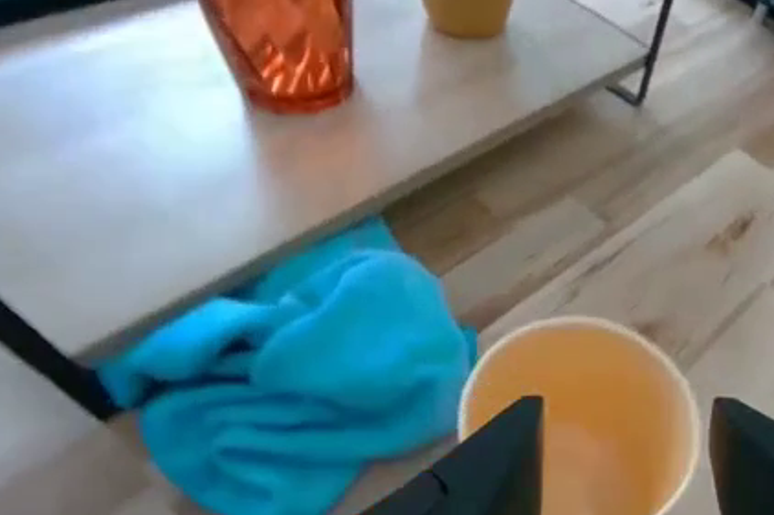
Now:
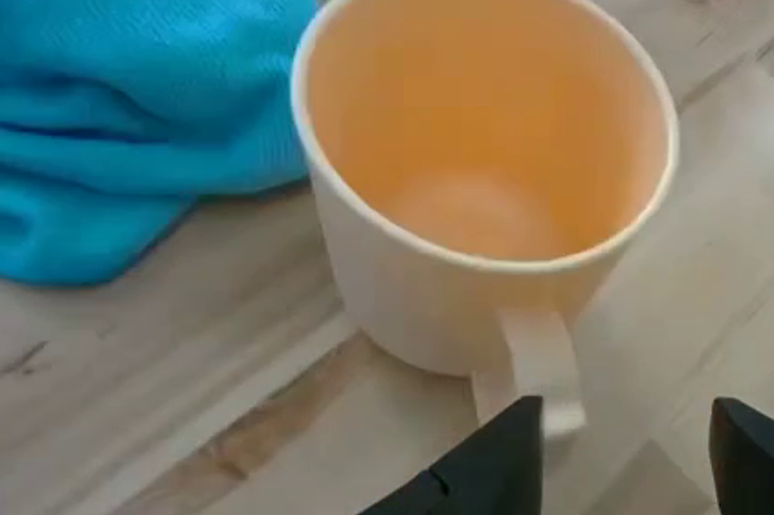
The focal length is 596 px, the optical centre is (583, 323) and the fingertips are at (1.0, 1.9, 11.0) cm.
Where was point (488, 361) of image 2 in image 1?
out of view
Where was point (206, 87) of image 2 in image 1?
[382, 391]
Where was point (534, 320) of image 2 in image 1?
out of view
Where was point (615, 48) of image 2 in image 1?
[655, 367]
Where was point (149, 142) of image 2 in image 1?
[341, 428]
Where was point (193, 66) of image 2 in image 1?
[377, 383]
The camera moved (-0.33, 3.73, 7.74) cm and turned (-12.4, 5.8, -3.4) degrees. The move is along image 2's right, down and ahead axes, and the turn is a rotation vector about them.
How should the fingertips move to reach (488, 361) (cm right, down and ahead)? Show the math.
Match in image 1: out of view, so can't triangulate
Depth by eye ≈ 16.6 cm
Right of the camera = (x - centre x) * depth / focal length = (488 - 583) * 16.6 / 596 = -2.6 cm
Down from the camera = (y - centre y) * depth / focal length = (361 - 323) * 16.6 / 596 = 1.1 cm
Offset = (right, down, depth) - fingertips = (-2.6, 1.1, 16.6) - (1.0, 1.9, 11.0) = (-3.6, -0.8, 5.6) cm
Would closing now pinch that exact spot? no
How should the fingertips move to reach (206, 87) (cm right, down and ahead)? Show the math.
Match in image 1: (382, 391)
Lens distortion: small
With the camera's turn undone = (382, 391) rotated by (12.4, -5.8, 3.4) degrees = (312, 247)
Shift in y = 247 - 87 = 160 px
Pixels from centre = 247 - 323 = -76 px
Depth = (focal length * move down - pixels from centre * move ahead) / shift = (596 * 3.73 - (-76) * 7.74) / 160 = (2223.08 - (-588.24)) / 160 = 2811.32 / 160 = 17.6 cm
Right of the camera ≈ -11.3 cm
Down from the camera ≈ -7.1 cm
Offset = (right, down, depth) - fingertips = (-11.3, -7.1, 17.6) - (1.0, 1.9, 11.0) = (-12.3, -9.0, 6.6) cm
Would closing now pinch that exact spot? no
